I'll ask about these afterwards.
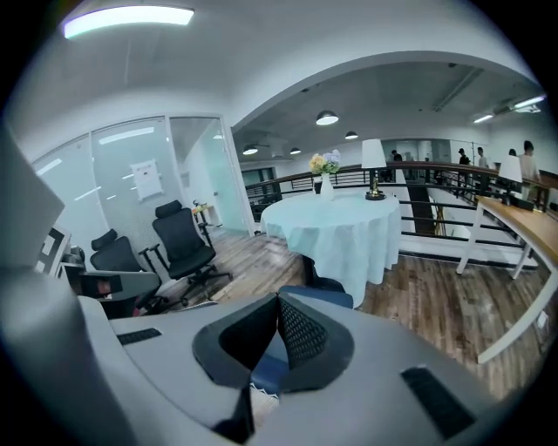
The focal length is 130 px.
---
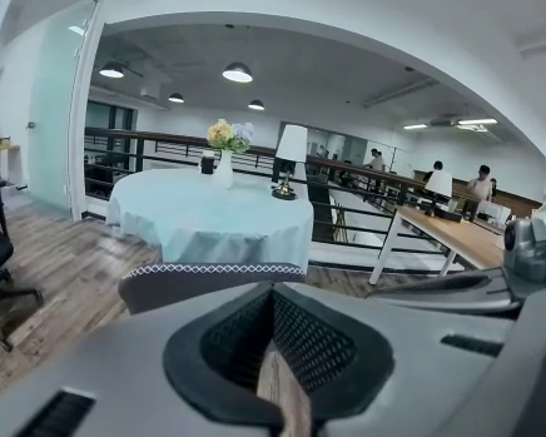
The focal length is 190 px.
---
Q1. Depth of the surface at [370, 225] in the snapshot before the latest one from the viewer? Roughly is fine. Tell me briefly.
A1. Estimated at 51 cm.

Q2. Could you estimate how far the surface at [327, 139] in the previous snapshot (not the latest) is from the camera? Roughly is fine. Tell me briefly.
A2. Its depth is about 489 cm.

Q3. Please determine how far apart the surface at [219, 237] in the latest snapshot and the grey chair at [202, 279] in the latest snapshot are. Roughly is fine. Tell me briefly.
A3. They're about 27 cm apart.

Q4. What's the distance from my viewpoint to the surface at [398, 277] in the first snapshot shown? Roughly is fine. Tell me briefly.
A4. Maybe 93 cm.

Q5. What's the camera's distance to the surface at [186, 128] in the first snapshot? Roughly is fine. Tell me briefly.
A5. It's about 156 cm away.

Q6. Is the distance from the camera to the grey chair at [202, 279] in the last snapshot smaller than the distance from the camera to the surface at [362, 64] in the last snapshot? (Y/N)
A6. Y

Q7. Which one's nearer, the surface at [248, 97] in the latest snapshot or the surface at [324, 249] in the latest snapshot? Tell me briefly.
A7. Closer: the surface at [324, 249] in the latest snapshot

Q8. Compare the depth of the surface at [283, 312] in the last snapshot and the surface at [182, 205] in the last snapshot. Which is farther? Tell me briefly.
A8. Farther: the surface at [182, 205] in the last snapshot

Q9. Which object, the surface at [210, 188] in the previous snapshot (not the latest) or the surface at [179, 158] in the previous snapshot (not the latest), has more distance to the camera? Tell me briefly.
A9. The surface at [210, 188] in the previous snapshot (not the latest).

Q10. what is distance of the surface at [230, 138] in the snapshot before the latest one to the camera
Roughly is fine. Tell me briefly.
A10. About 203 cm.

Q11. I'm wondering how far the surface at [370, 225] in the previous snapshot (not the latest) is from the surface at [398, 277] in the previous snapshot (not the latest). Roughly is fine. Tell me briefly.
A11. Looks like 93 cm.

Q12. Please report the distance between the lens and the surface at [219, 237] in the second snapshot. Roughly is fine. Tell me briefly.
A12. It's roughly 53 cm from the lens.

